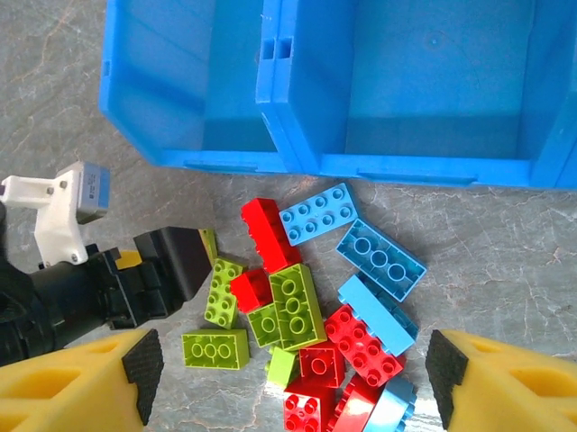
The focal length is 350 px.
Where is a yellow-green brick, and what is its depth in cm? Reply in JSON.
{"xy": [221, 312], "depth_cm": 34.1}
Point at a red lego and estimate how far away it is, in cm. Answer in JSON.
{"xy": [377, 366], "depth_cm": 27.0}
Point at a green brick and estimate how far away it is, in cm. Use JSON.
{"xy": [297, 308], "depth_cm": 29.8}
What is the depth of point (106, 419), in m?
0.068
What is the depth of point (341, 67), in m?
0.270
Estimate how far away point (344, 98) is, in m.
0.284
